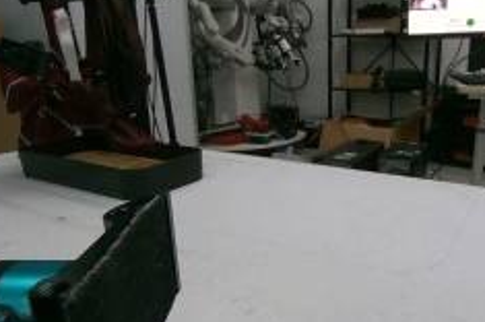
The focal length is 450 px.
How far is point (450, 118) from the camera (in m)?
2.781
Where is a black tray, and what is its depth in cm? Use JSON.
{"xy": [141, 182], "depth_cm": 40.7}
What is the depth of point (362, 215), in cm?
36.8
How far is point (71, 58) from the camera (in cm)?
49.4
